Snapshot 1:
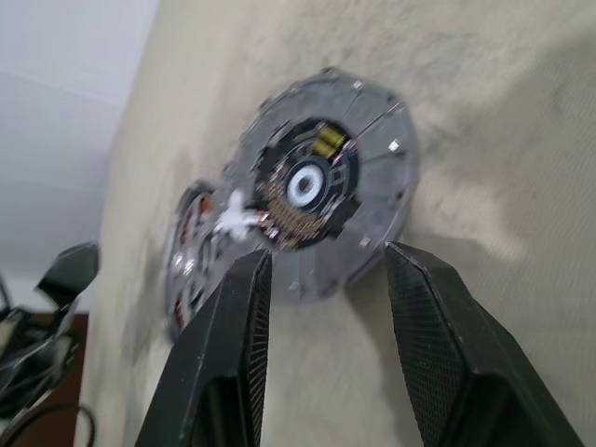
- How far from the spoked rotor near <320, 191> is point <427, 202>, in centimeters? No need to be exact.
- Roughly 4 cm
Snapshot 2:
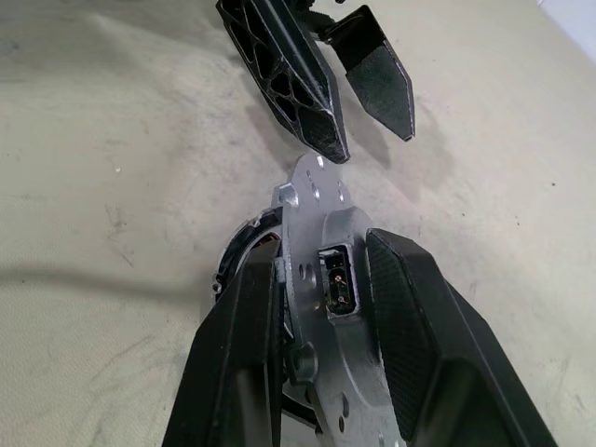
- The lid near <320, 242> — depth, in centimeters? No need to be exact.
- Roughly 10 cm
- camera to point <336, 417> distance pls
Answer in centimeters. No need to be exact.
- Roughly 8 cm
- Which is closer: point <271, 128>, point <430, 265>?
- Point <430, 265>
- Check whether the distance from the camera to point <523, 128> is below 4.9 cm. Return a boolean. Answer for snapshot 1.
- False
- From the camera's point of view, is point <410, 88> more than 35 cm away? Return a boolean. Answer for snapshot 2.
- False
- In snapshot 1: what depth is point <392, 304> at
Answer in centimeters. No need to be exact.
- Roughly 9 cm
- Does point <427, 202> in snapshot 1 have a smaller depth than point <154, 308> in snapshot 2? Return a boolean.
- True
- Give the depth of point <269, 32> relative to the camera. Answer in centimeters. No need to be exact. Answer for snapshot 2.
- Roughly 15 cm
